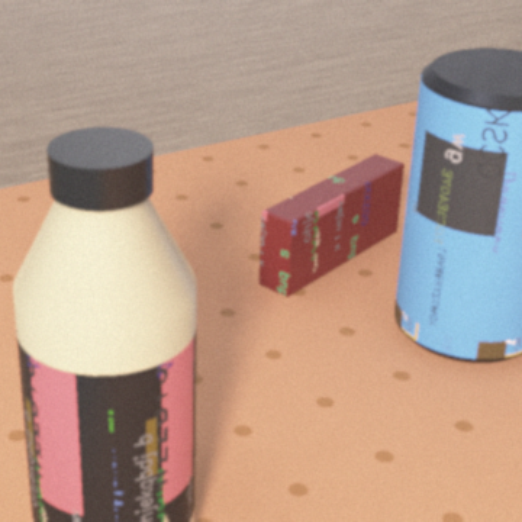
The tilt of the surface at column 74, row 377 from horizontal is 89°.
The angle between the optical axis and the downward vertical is 61°.
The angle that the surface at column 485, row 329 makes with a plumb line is 0°.
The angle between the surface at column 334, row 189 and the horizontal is 1°.
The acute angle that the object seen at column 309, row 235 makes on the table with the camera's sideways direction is 50°.
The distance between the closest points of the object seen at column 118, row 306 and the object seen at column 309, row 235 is 5.8 inches.
